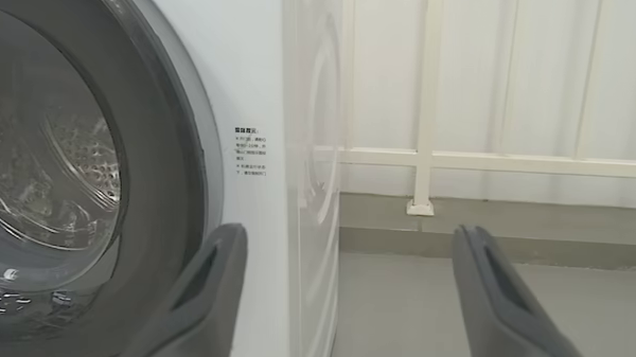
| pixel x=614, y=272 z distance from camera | 113.4 centimeters |
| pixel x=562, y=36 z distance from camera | 118.4 centimeters |
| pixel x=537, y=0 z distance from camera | 116.6 centimeters |
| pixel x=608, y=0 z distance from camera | 112.2 centimeters |
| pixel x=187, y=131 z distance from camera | 42.2 centimeters |
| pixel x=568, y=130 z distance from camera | 125.1 centimeters |
